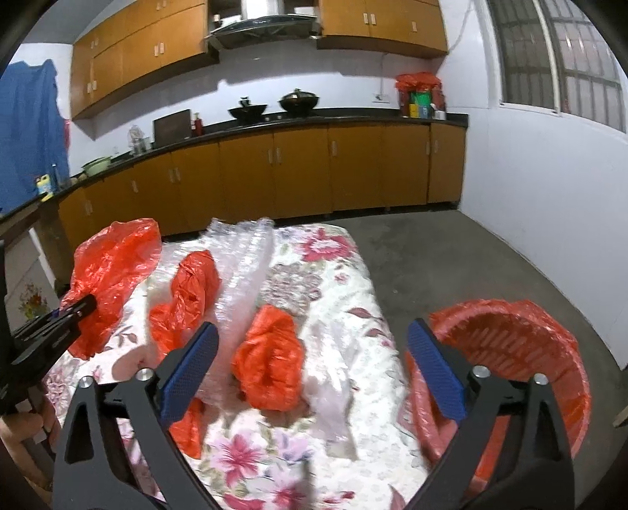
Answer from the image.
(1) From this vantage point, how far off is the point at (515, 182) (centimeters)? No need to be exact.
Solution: 114cm from the camera.
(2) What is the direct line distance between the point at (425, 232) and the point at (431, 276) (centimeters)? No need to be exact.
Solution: It comes to 54cm.
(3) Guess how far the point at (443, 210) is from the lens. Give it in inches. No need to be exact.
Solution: That's 75in.
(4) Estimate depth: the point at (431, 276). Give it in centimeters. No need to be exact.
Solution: 116cm from the camera.
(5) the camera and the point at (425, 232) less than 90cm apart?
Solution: No.
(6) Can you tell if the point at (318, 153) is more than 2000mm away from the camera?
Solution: No.
